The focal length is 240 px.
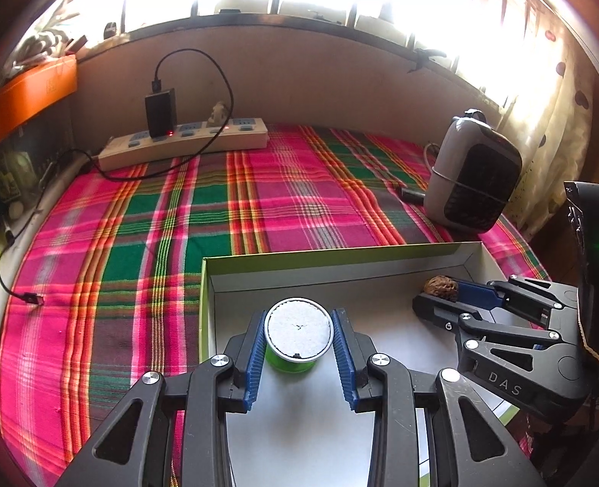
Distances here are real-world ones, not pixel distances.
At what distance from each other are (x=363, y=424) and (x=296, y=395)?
1.70 inches

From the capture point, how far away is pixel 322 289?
0.160 metres

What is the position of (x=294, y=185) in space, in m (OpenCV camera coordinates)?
(-0.005, -0.063, 0.250)

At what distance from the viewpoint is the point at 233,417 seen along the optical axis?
0.311ft

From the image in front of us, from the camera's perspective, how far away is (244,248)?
0.177 meters

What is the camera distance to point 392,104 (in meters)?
0.406

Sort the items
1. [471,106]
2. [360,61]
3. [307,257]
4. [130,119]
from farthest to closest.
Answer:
[471,106] → [360,61] → [130,119] → [307,257]

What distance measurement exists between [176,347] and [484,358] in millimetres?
167

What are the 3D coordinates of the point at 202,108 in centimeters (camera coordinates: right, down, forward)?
(-16.8, -23.9, 33.9)

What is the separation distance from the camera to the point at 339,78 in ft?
1.169

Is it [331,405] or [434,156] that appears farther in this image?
[434,156]

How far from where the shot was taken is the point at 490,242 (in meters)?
0.248

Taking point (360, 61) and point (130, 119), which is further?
point (360, 61)

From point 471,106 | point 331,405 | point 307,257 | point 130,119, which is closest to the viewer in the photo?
point 331,405

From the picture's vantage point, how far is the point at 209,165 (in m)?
0.262

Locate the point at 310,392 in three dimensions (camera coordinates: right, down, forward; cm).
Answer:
(0.6, 8.2, 11.1)

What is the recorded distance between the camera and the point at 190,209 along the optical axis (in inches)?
7.89

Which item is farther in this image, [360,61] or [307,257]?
[360,61]

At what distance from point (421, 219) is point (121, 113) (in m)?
0.505

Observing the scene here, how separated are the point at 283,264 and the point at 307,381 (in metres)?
0.070

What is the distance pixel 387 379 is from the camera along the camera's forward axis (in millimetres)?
62

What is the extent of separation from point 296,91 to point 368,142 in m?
0.165

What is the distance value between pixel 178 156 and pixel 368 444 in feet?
1.171
